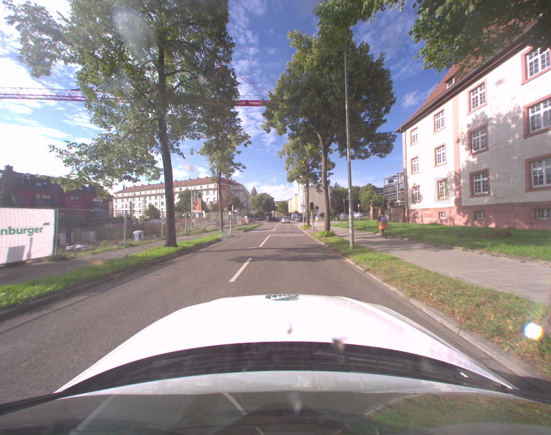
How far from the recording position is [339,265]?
674cm

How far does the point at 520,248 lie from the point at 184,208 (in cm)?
6286

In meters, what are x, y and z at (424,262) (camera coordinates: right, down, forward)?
(4.26, 1.33, 6.05)

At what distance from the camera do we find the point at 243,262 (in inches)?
284

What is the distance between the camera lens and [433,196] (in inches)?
822

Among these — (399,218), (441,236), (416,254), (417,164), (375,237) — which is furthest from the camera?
(399,218)

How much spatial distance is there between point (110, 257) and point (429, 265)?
450 inches

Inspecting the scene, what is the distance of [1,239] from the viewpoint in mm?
6280

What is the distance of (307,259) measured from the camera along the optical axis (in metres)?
7.65

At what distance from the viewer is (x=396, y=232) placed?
13.5m

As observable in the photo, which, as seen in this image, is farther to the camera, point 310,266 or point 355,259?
point 355,259

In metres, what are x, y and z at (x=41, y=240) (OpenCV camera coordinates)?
(-8.52, 0.84, 7.38)

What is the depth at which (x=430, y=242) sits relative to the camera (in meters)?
9.09

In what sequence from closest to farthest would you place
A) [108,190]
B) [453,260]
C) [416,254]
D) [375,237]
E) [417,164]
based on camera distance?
1. [453,260]
2. [416,254]
3. [108,190]
4. [375,237]
5. [417,164]

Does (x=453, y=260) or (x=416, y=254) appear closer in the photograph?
(x=453, y=260)

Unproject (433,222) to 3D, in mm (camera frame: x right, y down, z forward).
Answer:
(14019, 593, 18775)

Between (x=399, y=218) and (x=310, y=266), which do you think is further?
(x=399, y=218)

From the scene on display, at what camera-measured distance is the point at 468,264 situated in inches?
217

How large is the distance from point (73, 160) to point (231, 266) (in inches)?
273

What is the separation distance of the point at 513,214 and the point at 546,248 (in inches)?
418

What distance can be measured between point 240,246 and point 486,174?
18779 mm

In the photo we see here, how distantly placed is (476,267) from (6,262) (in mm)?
13639

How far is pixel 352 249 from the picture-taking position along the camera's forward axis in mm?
8778
